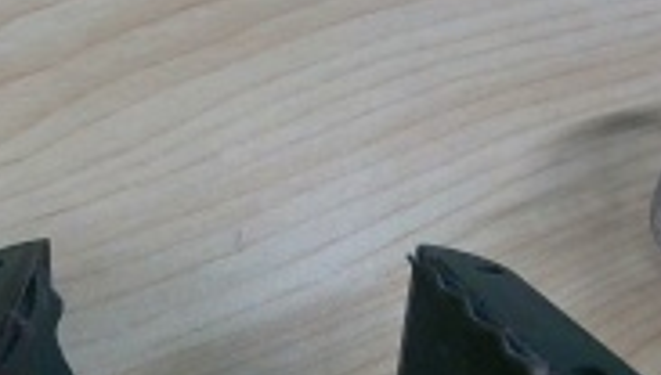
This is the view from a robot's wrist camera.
sensor-to-pixel <207, 275> distance: 13.1 centimetres
sensor-to-pixel <258, 27> distance: 17.2 centimetres
sensor-to-pixel <424, 232> distance: 15.4 centimetres
sensor-to-pixel <539, 117> distance: 18.4 centimetres
sensor-to-pixel <261, 45> distance: 16.9 centimetres
